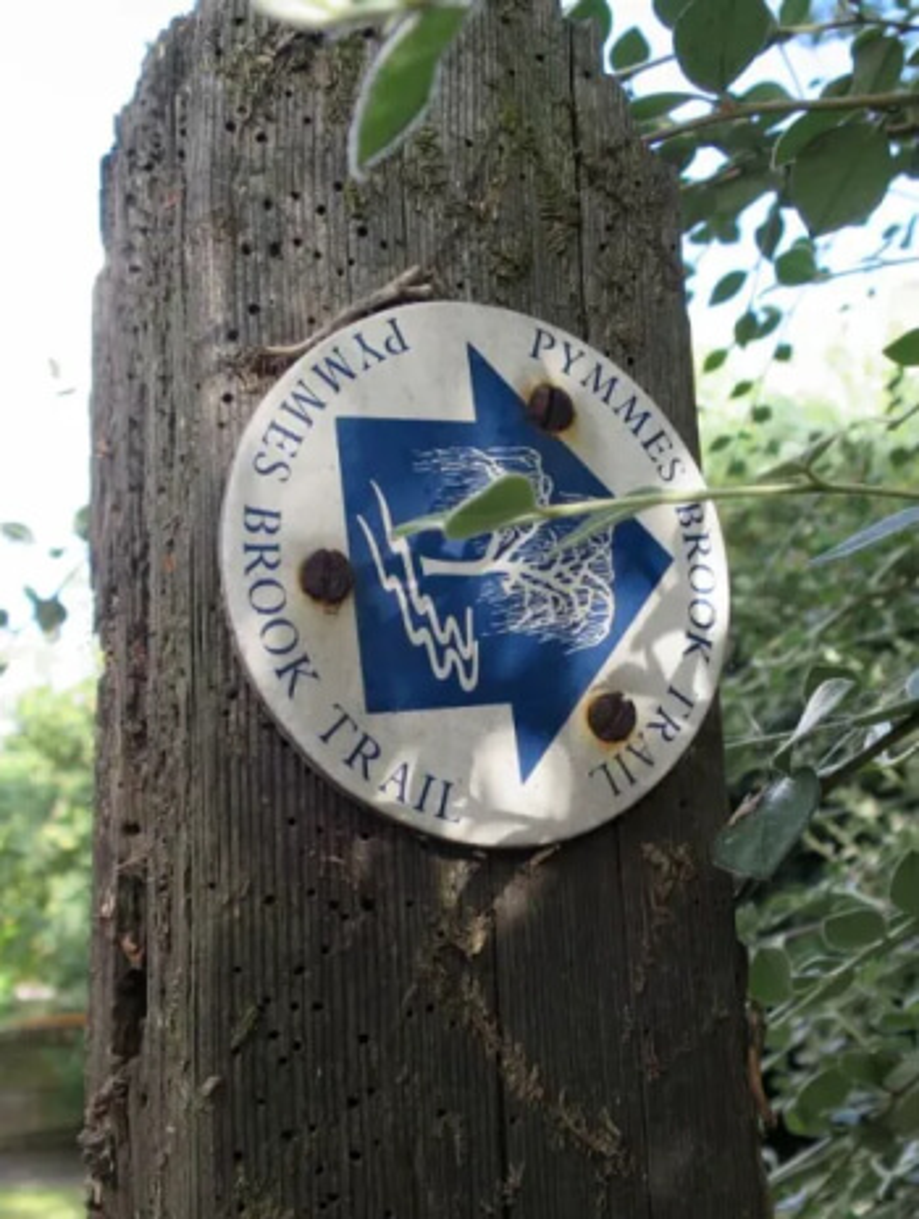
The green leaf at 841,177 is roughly 2.1 centimeters across.
